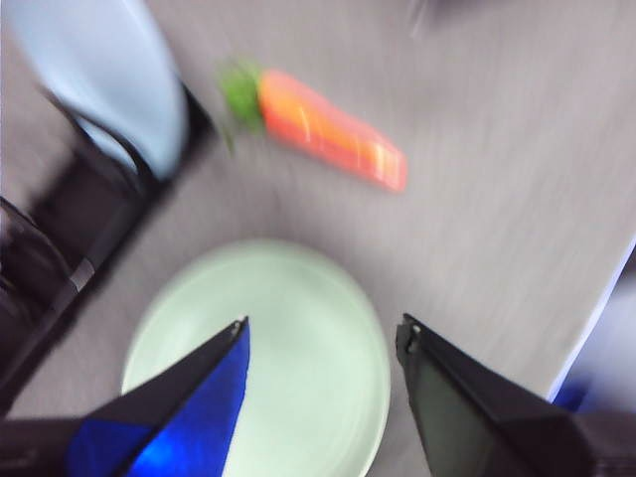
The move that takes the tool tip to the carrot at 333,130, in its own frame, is 7 mm right, 23 mm up and 283 mm forward.
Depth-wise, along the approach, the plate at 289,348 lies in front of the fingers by 174 mm.
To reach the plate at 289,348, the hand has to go left.
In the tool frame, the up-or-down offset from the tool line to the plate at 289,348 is 124 mm down.
